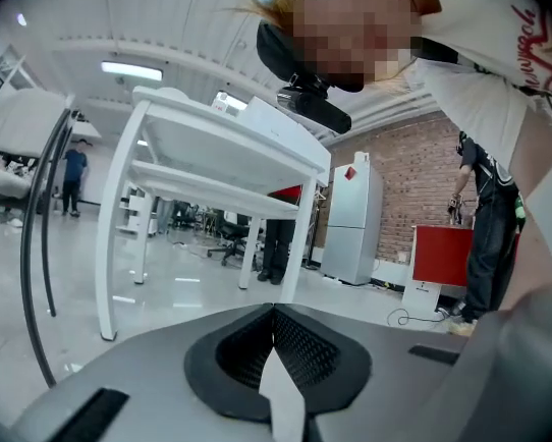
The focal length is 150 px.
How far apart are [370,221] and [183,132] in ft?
6.451

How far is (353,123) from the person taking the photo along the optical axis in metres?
2.318

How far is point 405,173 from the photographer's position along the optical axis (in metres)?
1.776

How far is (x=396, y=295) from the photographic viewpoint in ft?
4.339

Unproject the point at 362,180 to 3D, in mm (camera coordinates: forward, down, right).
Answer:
(1741, -502, 1059)

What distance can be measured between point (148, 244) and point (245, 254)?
161.6 centimetres

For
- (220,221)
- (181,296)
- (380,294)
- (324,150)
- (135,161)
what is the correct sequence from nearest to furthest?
(135,161)
(181,296)
(324,150)
(380,294)
(220,221)

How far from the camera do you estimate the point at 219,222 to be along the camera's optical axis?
184.7cm

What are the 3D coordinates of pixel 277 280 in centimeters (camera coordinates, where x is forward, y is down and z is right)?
(133.6, 54.2, 1.6)

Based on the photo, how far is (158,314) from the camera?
1.666ft

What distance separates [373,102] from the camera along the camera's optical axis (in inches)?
81.54

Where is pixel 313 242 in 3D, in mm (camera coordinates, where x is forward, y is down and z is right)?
(2918, 422, 722)

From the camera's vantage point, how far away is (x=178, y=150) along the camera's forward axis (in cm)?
61.7

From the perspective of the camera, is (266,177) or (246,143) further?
(266,177)

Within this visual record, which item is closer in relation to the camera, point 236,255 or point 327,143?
point 236,255

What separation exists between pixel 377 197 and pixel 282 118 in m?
1.754

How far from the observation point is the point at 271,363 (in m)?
0.411

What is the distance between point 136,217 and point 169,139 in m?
2.427

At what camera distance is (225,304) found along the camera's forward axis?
780 mm

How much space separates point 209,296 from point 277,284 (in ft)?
2.153

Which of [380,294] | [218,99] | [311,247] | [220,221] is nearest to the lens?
[218,99]

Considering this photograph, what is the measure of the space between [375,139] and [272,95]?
1944 millimetres

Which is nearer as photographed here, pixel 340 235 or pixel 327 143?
pixel 340 235
